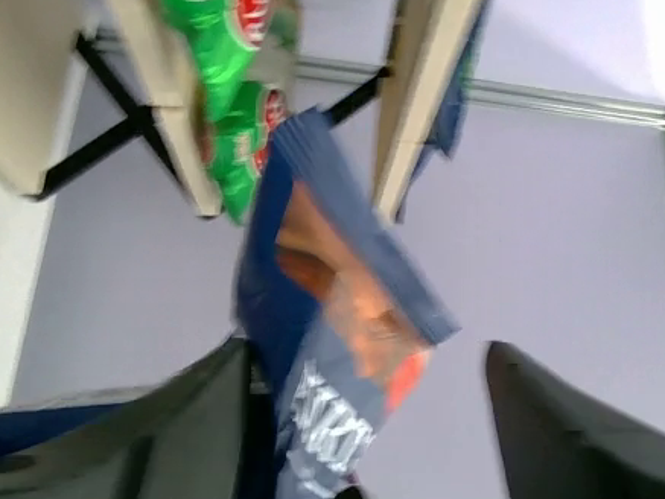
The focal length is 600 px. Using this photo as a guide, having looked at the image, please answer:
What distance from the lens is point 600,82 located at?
0.959 meters

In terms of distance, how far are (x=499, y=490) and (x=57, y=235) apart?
731 mm

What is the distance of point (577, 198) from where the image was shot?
94.2 cm

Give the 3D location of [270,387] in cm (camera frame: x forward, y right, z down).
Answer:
(14.9, -1.5, 3.5)

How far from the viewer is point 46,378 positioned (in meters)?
0.826

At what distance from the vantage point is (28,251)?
0.760 meters

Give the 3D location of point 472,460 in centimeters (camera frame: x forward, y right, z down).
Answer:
(81.2, 19.9, 29.9)

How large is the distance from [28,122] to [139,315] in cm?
29.7

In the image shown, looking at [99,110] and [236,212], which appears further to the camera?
[99,110]

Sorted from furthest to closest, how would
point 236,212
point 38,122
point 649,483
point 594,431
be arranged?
point 38,122 → point 236,212 → point 594,431 → point 649,483

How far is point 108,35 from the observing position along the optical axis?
91.8cm

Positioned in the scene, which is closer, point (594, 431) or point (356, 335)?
point (594, 431)

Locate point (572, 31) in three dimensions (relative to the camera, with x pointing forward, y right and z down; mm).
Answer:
(859, 353, -320)

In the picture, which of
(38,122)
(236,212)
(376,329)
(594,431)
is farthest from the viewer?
(38,122)

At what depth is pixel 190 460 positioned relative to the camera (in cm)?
10.3

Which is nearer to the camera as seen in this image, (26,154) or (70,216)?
(26,154)

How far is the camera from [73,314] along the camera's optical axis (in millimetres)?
853

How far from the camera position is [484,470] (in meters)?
0.808

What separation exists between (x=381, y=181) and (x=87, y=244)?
1.589 ft

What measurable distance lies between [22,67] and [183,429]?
2.217ft

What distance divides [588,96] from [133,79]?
2.414 ft

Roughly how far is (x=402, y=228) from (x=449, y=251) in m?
0.081

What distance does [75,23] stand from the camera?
2.570ft
